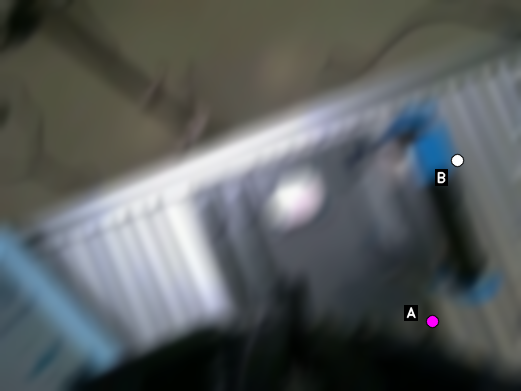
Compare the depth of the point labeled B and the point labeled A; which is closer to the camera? the point labeled A
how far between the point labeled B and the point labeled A 7 inches
